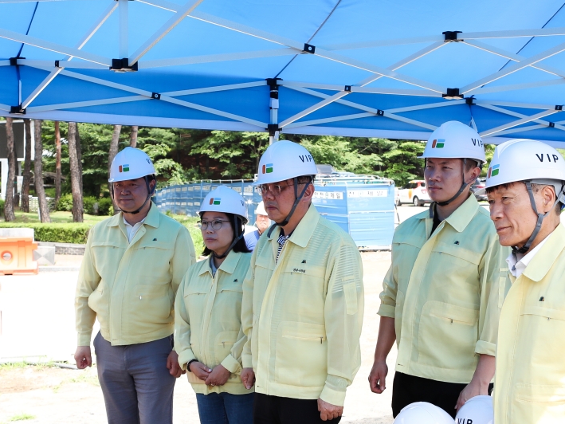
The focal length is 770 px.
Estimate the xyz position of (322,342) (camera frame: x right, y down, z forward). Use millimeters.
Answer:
(175, 580, 3422)

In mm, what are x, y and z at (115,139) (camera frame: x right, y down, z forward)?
(-6348, -2777, 28992)

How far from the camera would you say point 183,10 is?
12.9ft

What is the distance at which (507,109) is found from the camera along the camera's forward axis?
7025 mm

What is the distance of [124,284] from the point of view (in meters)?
4.19

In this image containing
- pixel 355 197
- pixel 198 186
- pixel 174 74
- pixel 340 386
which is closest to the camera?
pixel 340 386

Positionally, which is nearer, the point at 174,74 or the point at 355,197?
the point at 174,74

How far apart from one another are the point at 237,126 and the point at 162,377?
262 centimetres

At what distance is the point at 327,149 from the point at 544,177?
1370 inches

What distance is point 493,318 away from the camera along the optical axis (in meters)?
3.39

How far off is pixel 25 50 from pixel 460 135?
2.99m

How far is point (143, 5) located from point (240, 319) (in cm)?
201

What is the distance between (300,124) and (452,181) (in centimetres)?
300

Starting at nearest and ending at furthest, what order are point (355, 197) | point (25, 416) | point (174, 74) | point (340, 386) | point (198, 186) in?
point (340, 386) → point (174, 74) → point (25, 416) → point (355, 197) → point (198, 186)

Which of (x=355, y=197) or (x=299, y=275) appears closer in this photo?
(x=299, y=275)

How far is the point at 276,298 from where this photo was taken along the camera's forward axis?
11.4 feet

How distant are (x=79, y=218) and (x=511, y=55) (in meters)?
25.8

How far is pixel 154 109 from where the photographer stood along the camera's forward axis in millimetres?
5902

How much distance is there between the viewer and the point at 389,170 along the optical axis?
131 feet

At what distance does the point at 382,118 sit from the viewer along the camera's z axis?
689 cm

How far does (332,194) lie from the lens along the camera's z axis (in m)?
22.0

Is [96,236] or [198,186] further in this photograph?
[198,186]

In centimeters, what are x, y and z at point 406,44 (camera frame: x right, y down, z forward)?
(81, -110, 514)
